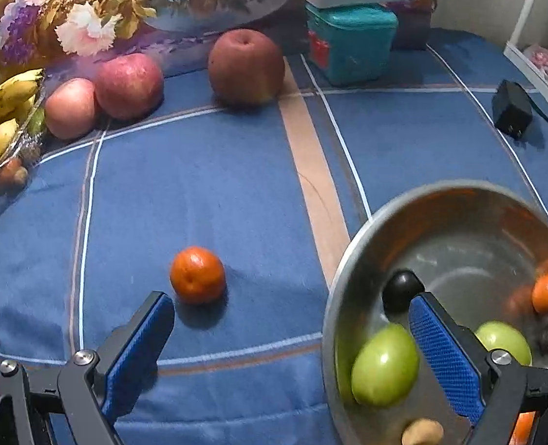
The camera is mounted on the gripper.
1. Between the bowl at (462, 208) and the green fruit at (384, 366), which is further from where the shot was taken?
the bowl
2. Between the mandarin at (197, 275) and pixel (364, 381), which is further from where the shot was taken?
the mandarin at (197, 275)
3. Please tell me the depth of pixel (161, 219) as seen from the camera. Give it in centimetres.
22.9 cm
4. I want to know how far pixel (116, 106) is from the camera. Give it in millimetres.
265 mm
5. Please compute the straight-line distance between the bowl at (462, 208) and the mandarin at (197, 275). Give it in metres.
0.200 m
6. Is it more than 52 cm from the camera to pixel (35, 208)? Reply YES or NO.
NO
